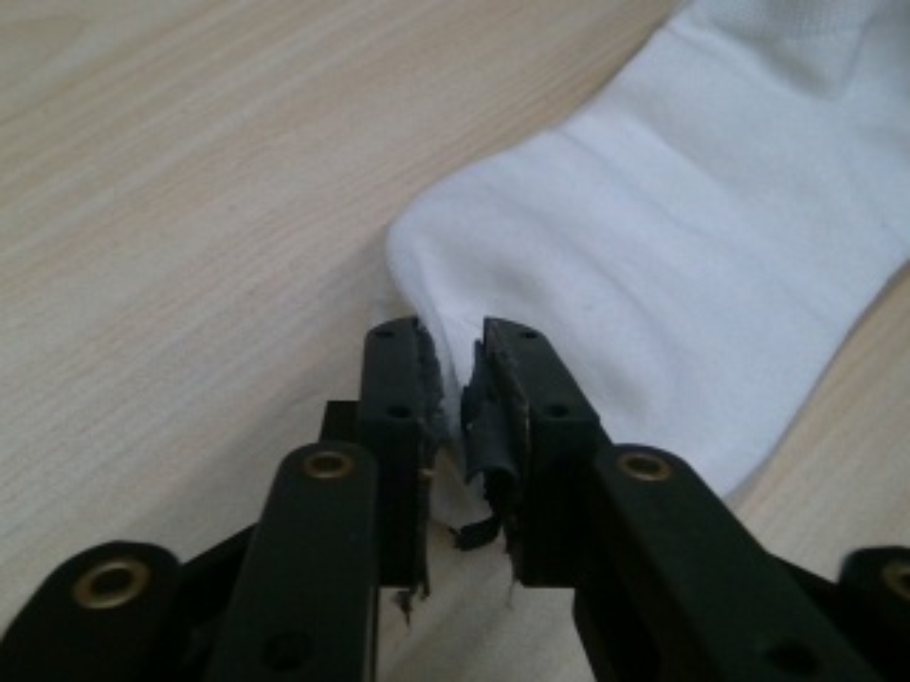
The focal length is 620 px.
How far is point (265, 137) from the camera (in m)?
0.15
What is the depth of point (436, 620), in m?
0.11
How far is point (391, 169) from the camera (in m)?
0.15
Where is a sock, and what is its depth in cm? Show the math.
Location: (692, 228)
Edge pixels: (611, 82), (820, 373)
Apparent size = sqrt((820 - 611)^2 + (373 - 82)^2) = 358 px
Actual size ≈ 8.9 cm
Distance = focal length * actual size / apparent size = 620 * 8.9 / 358 = 15.4 cm
